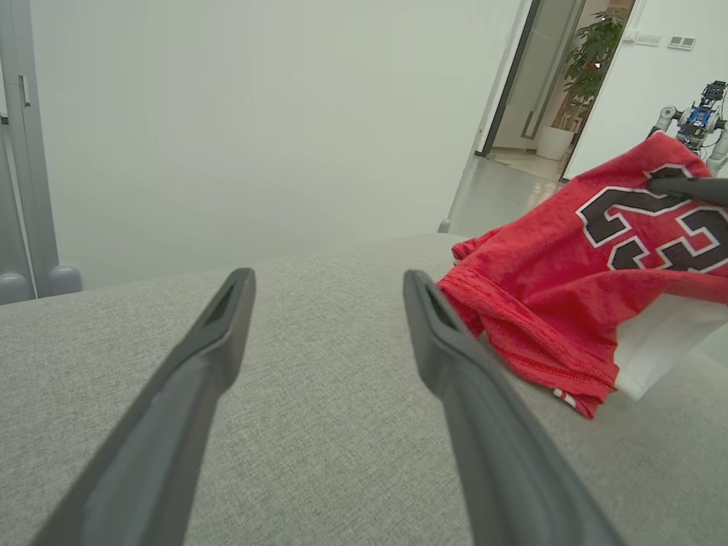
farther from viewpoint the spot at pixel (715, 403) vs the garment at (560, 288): the spot at pixel (715, 403)
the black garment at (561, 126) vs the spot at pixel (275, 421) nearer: not in the image
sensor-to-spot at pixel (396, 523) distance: 18.4 cm
